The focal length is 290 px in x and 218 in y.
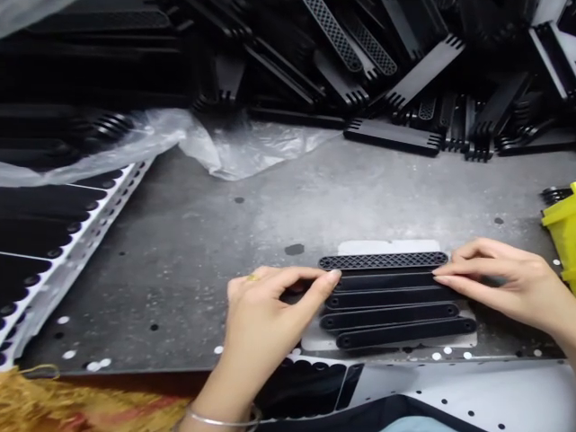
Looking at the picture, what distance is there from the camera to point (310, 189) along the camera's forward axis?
1.236ft

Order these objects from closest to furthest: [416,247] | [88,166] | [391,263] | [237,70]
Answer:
[391,263] → [416,247] → [88,166] → [237,70]

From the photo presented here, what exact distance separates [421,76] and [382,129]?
3.86 inches

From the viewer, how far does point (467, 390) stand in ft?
0.940

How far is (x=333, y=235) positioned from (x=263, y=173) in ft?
0.469

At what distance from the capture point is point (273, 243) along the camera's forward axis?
35.1 cm

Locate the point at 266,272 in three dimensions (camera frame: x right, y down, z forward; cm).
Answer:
(-1.8, 7.4, 29.6)

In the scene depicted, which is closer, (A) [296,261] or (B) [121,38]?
(A) [296,261]

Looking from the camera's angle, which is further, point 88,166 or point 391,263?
point 88,166

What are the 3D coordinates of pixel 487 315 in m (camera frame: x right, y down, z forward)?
(0.210, 0.143, 0.252)

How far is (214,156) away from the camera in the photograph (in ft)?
1.344

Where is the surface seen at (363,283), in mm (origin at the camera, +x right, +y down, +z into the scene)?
(73, 90, 272)

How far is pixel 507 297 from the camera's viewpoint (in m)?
0.195

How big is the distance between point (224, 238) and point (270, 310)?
0.148 meters

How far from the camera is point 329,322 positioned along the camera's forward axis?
259 mm

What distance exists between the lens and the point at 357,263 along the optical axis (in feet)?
0.925

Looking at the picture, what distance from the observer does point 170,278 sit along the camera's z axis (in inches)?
14.05

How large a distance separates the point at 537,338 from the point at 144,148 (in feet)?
1.565

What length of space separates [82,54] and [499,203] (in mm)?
563

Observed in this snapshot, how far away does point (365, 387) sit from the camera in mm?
320

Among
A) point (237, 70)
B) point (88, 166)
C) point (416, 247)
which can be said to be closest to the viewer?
point (416, 247)

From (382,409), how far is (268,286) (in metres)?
0.276
